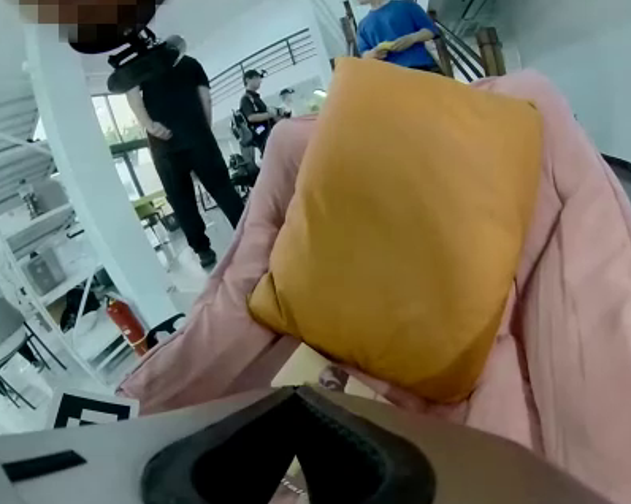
Is it the case that the orange pillow located at column 413, row 214 is closer to the camera than pixel column 229, row 254? Yes or no?
Yes
Estimate the true distance between pixel column 284, row 294 and pixel column 333, row 354. Answer in metres.
0.113 metres
What's the distance to pixel column 249, row 335 from the camera position (metres)?
0.328 metres
Compute the depth of pixel column 333, row 354 in camera coordinates. Answer in metres.
0.327 metres
Distance, the orange pillow located at column 413, row 214 to pixel column 413, row 200 (metres)?
0.019 metres
Can you tell how much farther the camera is from pixel column 367, row 113 than from pixel column 202, row 346 (metres)?
0.050 metres
